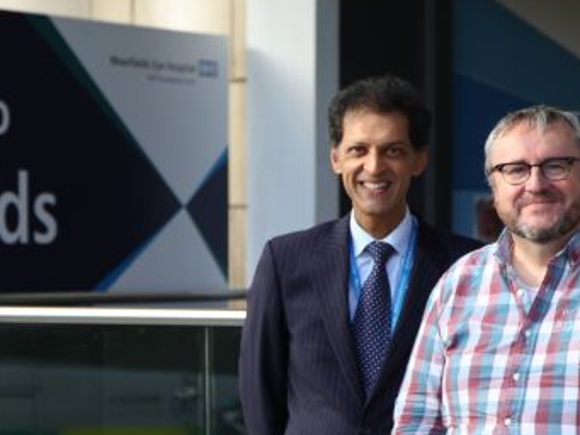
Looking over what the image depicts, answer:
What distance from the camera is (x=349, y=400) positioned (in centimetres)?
383

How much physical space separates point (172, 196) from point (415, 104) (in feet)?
19.2

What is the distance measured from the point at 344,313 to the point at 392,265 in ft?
0.47

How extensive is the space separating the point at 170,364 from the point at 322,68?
4.10 metres

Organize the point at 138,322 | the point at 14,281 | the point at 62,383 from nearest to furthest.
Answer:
the point at 138,322
the point at 62,383
the point at 14,281

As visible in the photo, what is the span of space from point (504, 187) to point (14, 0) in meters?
7.98

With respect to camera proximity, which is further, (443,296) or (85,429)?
(85,429)

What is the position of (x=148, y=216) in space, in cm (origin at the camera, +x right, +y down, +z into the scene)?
(-65, 0, 951)

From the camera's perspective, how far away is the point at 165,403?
6.43 metres

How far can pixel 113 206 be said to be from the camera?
9352mm

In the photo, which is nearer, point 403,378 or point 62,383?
point 403,378

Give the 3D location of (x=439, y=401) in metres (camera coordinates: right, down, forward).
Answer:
(0.26, 0.32, 3.60)

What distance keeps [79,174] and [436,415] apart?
18.8 feet

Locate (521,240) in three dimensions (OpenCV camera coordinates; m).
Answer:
(0.39, 0.04, 3.53)

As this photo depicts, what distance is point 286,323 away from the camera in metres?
3.97

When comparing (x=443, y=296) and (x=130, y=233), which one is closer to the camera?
(x=443, y=296)

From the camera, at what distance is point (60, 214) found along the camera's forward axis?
9.05 m

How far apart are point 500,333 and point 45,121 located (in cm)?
575

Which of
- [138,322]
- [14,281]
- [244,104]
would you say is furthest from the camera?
[244,104]

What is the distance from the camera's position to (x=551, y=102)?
11180mm

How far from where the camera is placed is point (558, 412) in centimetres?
339

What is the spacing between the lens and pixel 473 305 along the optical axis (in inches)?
139

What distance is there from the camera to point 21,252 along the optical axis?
29.0ft
